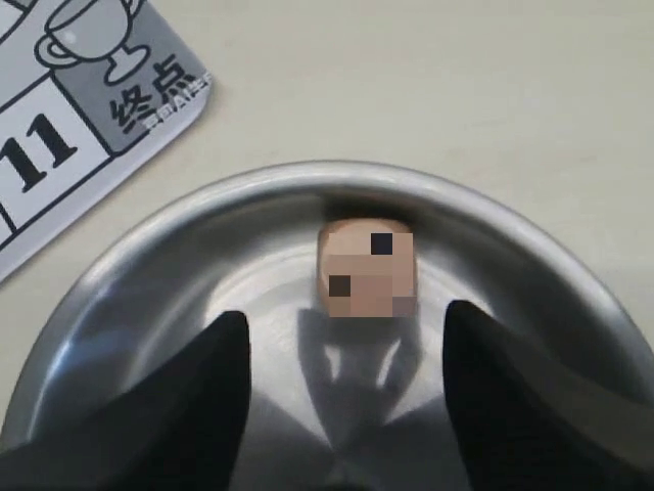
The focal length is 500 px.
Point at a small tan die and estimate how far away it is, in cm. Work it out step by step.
Location: (366, 255)
Edges: (318, 268), (415, 268)
Size in pixels = 415 − 318 = 97 px
Real size ≈ 2.9 cm
Depth = focal length × real size / size in pixels = 500 × 2.9 / 97 = 14.9 cm
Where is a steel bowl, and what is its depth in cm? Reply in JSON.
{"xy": [348, 409], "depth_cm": 17.1}
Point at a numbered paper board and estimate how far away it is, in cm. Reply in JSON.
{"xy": [100, 84], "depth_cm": 19.8}
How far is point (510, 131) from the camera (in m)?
0.181
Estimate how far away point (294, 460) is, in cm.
17.0
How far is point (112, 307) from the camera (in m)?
0.149
